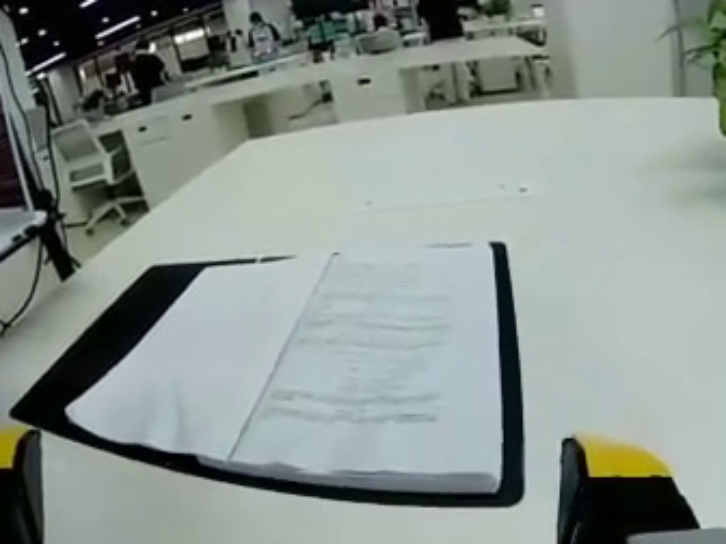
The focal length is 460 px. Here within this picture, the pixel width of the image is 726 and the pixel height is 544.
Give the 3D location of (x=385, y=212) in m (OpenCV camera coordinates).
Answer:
(0.033, -0.083, 0.641)

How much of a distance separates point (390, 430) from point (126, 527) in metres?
0.200

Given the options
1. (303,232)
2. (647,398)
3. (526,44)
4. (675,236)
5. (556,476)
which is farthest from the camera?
(526,44)

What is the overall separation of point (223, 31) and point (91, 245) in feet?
12.979

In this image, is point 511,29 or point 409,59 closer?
point 409,59

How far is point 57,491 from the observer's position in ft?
0.925

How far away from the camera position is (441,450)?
272mm

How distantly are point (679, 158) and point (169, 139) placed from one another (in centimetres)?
274.2

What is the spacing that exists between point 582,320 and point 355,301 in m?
0.216

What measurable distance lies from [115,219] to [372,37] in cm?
283.0

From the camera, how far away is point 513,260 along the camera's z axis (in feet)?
1.548

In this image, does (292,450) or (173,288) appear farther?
(173,288)

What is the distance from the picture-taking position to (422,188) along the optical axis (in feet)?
2.272

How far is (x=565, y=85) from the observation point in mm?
2597

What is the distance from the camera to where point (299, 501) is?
0.271 meters

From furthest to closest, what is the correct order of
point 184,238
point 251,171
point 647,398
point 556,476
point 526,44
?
point 526,44, point 251,171, point 184,238, point 647,398, point 556,476

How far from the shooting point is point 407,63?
2342mm

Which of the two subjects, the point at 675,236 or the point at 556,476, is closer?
the point at 556,476

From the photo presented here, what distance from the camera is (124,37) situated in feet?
16.320

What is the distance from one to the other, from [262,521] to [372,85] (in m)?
2.404

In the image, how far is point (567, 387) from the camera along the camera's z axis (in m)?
0.311

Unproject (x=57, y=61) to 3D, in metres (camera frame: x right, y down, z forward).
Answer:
(-3.984, -2.818, 4.605)

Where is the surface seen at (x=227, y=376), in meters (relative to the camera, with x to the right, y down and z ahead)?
(-0.115, 0.093, 0.379)
